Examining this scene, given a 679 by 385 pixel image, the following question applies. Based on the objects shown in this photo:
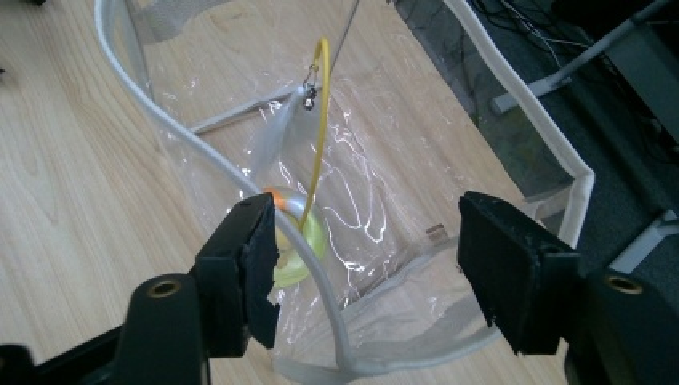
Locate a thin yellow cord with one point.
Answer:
(322, 129)

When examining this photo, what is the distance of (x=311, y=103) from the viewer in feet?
1.330

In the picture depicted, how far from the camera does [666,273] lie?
1427 millimetres

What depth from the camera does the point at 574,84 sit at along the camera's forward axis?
166.1cm

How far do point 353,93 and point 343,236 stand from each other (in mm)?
181

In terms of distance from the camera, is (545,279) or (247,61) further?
(247,61)

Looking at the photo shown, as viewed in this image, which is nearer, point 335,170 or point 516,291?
point 516,291

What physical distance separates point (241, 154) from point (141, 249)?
0.425 feet

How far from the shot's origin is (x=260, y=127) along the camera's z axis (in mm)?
383

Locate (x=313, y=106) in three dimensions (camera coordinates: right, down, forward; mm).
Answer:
(-30, -99, 405)

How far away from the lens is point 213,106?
0.376m

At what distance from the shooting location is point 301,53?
0.432 metres

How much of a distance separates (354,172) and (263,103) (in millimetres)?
129

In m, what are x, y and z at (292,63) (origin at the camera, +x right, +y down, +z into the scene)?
(-0.057, -0.156, 0.423)

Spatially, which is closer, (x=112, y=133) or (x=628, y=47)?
(x=112, y=133)

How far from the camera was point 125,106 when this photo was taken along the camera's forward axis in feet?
1.144

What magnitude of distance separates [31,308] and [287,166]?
0.247 meters

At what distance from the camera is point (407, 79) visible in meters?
0.467
